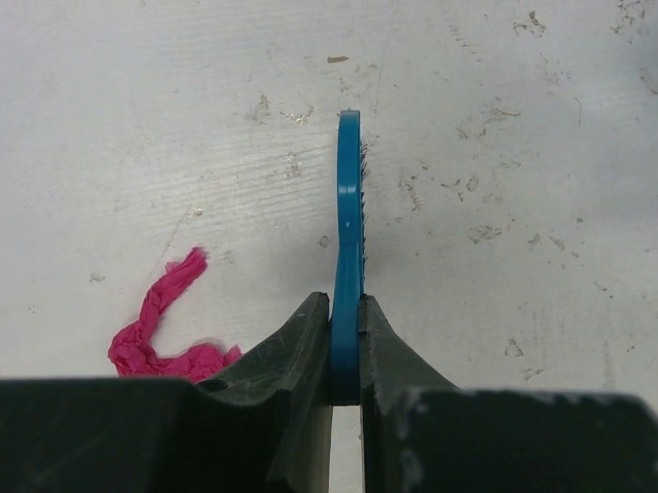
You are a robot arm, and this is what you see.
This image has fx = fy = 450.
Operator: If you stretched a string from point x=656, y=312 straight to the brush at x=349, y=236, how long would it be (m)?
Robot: 0.260 m
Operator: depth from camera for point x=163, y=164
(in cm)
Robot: 27.1 cm
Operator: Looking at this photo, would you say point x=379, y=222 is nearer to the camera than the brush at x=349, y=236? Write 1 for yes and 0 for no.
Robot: 0
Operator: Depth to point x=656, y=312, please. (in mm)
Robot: 285 mm
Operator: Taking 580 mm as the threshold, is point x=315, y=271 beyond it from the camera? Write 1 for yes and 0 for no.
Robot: 0
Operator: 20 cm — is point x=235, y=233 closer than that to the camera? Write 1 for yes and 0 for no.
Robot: 0
